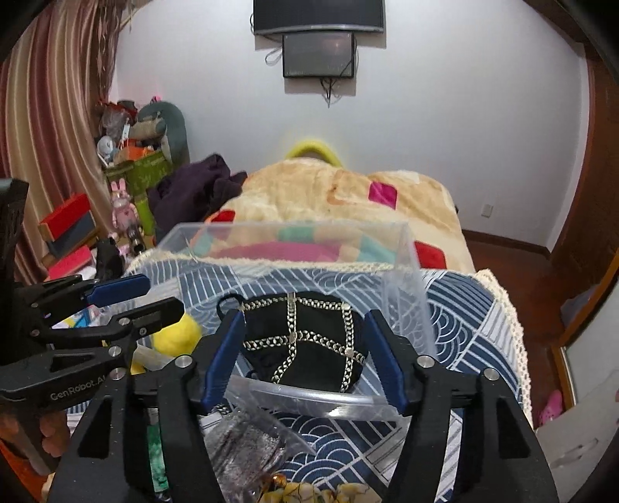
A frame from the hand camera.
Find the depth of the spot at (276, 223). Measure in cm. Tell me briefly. Roughly 23.6 centimetres.
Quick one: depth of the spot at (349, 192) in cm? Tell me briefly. I'd estimate 64.2 centimetres.
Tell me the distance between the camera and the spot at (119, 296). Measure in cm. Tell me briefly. Around 14.6 centimetres.
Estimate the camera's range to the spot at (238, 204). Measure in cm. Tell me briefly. Close to 64.7 centimetres.
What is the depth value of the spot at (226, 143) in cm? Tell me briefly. I'd say 143.7 centimetres.
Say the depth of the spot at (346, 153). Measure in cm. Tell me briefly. The depth is 134.5 centimetres.
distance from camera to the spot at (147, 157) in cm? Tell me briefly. The spot at (147, 157) sits about 118.5 centimetres away.
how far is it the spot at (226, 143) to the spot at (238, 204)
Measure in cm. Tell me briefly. Around 106.3 centimetres, point to point.
